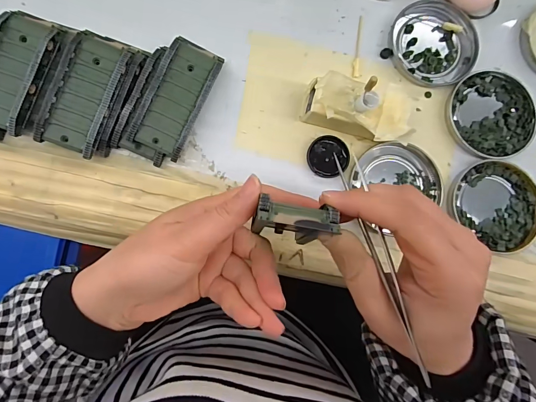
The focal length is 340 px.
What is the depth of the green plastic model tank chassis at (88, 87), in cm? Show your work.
Endpoints: (102, 37), (61, 146)
True span: about 9.3 cm
Apparent span = sqrt((102 - 61)^2 + (146 - 37)^2) = 116 px
Distance from the camera = focal length * true span / apparent span = 340 * 9.3 / 116 = 27.3 cm
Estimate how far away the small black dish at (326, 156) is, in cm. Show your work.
Endpoints: (306, 156), (350, 156)
True span: about 3.8 cm
Apparent span = 350 - 306 = 44 px
Distance from the camera = focal length * true span / apparent span = 340 * 3.8 / 44 = 29.4 cm
